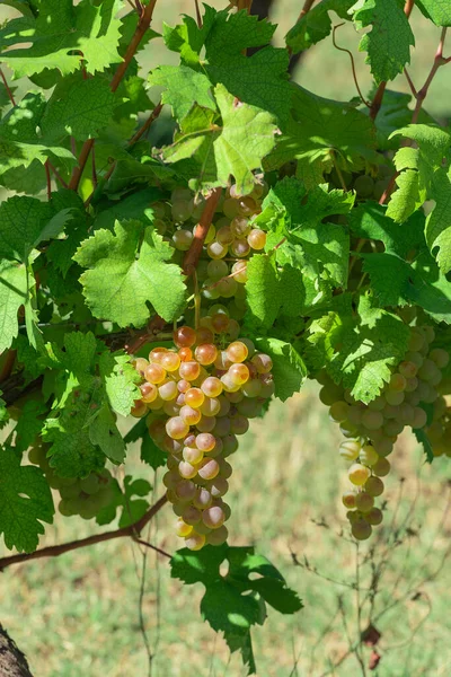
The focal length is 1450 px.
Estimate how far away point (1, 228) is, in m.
0.98
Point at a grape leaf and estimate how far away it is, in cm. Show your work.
Pixel: (232, 60)
Edges: (184, 19), (289, 96)
Span in pixels = sqrt((289 - 184)**2 + (96 - 19)**2) = 130 px
Physical span ~ 8.3 cm
Depth = focal length * physical span / span in pixels = 1450 * 8.3 / 130 = 92.6 cm
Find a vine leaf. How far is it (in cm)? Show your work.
Pixel: (235, 591)
Edges: (184, 548), (264, 618)
Span in pixels = sqrt((264 - 184)**2 + (618 - 548)**2) = 106 px
Physical span ~ 8.6 cm
Depth = focal length * physical span / span in pixels = 1450 * 8.6 / 106 = 117.6 cm
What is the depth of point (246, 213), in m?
0.98
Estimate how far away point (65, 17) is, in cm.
98.6
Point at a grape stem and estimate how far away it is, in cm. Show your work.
Pixel: (201, 233)
Edges: (186, 274), (217, 188)
Span in pixels = sqrt((217 - 186)**2 + (274 - 188)**2) = 91 px
Physical span ~ 6.1 cm
Depth = focal length * physical span / span in pixels = 1450 * 6.1 / 91 = 97.2 cm
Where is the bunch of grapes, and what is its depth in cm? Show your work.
Pixel: (202, 419)
Edges: (193, 547), (209, 317)
Span in pixels = sqrt((209 - 193)**2 + (547 - 317)**2) = 231 px
Physical span ~ 15.6 cm
Depth = focal length * physical span / span in pixels = 1450 * 15.6 / 231 = 97.9 cm
